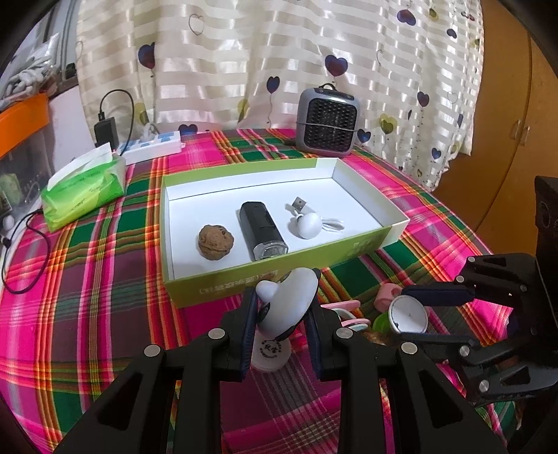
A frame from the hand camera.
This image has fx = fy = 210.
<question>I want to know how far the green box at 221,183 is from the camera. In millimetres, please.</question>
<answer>247 millimetres</answer>
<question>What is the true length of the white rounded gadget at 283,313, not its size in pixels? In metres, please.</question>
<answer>0.043 metres</answer>
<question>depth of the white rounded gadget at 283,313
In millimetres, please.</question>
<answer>95 millimetres</answer>
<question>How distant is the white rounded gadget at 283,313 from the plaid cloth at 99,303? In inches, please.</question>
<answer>6.3 inches</answer>
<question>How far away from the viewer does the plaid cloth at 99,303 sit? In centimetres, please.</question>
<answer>12.8 centimetres</answer>
